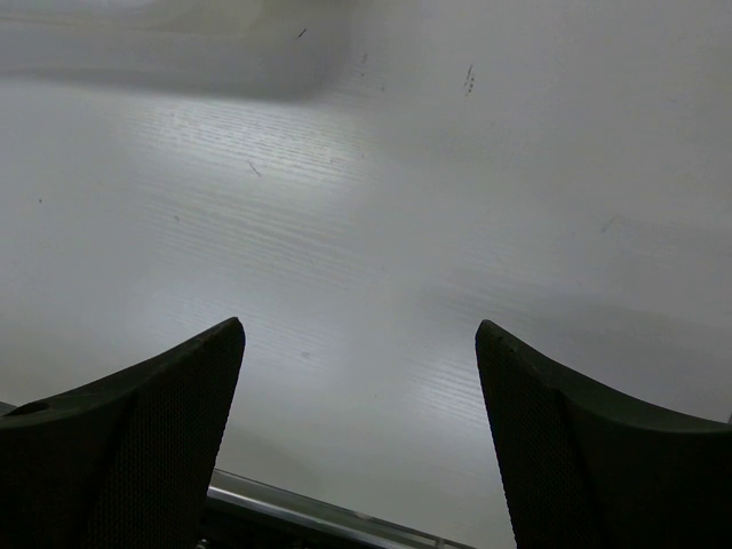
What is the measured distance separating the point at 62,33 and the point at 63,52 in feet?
0.041

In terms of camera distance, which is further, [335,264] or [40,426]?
[335,264]

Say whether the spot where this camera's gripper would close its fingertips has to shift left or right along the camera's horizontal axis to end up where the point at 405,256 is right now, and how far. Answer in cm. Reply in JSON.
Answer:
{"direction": "right", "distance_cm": 2.7}

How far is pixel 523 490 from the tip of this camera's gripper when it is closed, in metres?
0.069

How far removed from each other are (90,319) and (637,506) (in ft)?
1.320

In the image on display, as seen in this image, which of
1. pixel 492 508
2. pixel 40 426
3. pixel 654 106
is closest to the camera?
pixel 40 426

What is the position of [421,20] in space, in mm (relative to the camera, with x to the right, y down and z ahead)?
(30, -165, 292)

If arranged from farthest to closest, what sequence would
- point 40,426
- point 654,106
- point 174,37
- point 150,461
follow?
point 174,37, point 654,106, point 150,461, point 40,426

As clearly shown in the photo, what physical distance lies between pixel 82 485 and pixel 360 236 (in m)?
0.262

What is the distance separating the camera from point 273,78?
31.0 centimetres

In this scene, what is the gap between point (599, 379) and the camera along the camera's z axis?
31.6cm

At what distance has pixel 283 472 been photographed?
0.363 metres

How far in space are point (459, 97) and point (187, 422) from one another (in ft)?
0.865

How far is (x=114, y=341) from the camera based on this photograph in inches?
14.25

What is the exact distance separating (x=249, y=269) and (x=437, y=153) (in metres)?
0.160

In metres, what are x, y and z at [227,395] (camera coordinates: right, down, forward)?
(-0.045, 0.037, 0.134)

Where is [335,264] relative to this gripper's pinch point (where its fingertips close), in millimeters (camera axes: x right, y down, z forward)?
(-24, -24, 178)

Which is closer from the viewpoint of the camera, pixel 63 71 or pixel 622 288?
pixel 622 288

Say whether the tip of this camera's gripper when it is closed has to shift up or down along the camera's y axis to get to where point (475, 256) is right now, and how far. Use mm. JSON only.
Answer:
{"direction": "up", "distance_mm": 29}

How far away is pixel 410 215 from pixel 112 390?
0.248 metres

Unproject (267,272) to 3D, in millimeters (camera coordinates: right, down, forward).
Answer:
(-81, 1, 335)

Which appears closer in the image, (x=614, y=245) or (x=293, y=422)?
(x=614, y=245)

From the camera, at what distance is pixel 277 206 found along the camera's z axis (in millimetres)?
325

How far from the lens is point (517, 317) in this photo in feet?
1.037

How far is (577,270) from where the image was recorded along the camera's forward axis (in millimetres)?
306

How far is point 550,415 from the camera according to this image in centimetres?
8.5

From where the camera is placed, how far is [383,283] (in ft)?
1.066
